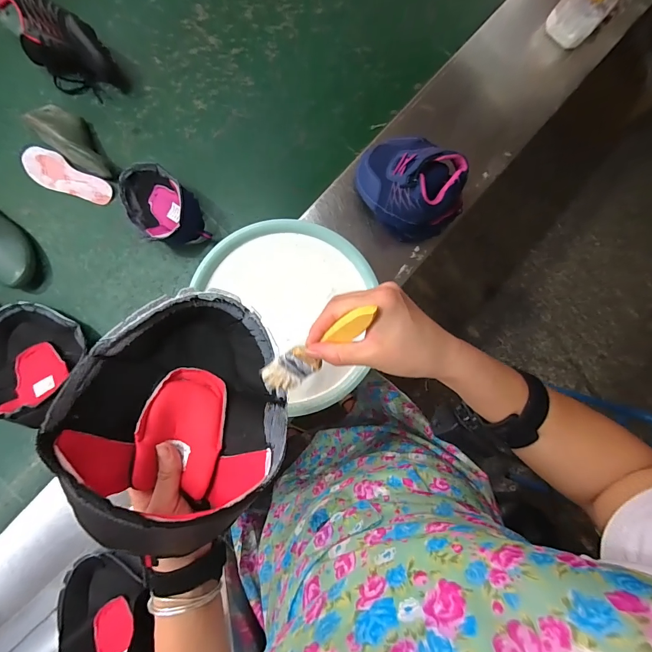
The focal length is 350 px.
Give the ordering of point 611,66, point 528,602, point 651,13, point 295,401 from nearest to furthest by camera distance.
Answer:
point 528,602
point 295,401
point 651,13
point 611,66

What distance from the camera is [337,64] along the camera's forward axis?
0.723 meters

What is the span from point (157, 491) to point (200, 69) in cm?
77.7

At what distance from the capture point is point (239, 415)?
1.134ft

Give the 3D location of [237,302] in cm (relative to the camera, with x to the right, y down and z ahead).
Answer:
(-9.4, -2.5, 37.2)

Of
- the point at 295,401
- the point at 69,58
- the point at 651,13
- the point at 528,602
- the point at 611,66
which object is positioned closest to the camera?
the point at 528,602

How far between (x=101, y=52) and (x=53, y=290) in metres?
0.434

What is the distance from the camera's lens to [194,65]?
27.58 inches

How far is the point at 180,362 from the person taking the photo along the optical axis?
0.355 m

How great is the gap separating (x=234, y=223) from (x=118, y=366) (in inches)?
17.71

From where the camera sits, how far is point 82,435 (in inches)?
11.14

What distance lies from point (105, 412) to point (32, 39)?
2.442ft

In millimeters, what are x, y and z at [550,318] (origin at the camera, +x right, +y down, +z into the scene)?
(934, -32, 1454)

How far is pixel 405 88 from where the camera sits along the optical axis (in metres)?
0.738

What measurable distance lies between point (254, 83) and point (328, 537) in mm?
807

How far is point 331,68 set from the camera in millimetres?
718

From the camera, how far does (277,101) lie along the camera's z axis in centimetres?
70.7

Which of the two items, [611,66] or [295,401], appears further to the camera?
[611,66]

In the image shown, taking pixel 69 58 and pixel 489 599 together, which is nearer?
pixel 489 599

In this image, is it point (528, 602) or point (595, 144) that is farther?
point (595, 144)

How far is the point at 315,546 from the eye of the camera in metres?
0.363

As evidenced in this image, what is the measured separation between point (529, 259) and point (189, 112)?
52.85 inches

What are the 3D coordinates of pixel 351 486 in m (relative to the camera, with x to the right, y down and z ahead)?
(0.032, 0.202, 0.439)
